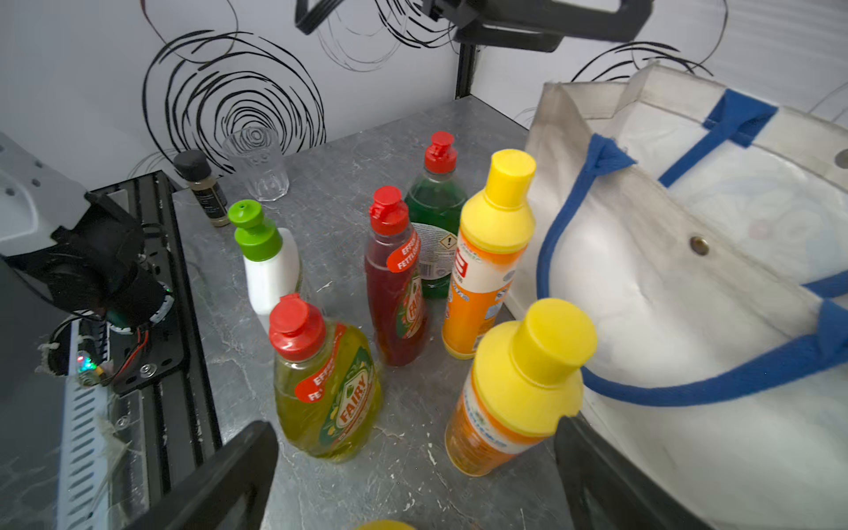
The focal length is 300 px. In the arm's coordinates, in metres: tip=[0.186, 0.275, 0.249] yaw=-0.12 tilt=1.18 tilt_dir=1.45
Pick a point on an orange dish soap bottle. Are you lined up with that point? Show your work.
Orange dish soap bottle: pixel (522, 389)
Where the gripper would land if it went straight down: (412, 504)
Gap right in the image ≈ 0.047 m
Gap up in the image ≈ 0.024 m
Image right, in the arm's axes = (cos(yaw), sin(yaw)) = (cos(-0.12), sin(-0.12)) = (0.993, -0.120)
Image up, in the arm's axes = (-sin(yaw), cos(yaw)) = (0.120, 0.993)
Move = gap right × image right + gap up × image up = 0.047 × (0.993, -0.120) + 0.024 × (0.120, 0.993) = (0.050, 0.018) m
Target = tip + move = (0.186, 0.275) + (0.050, 0.018) = (0.236, 0.293) m
Distance to move = √(0.050² + 0.018²) = 0.053 m
Lined up (within 0.02 m)? 0.053 ≥ 0.02, so no
